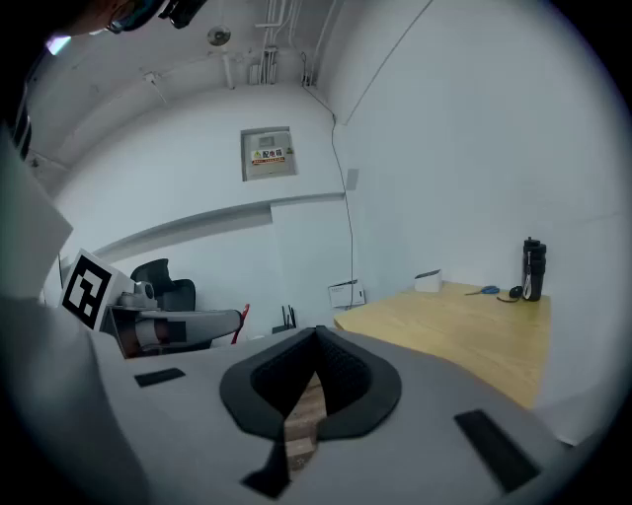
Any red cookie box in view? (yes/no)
no
Point to any box, then give the depth in inches.
x=429, y=280, 22.0 inches
Need depth of the spot at x=330, y=128 from the camera.
About 48.3 inches.
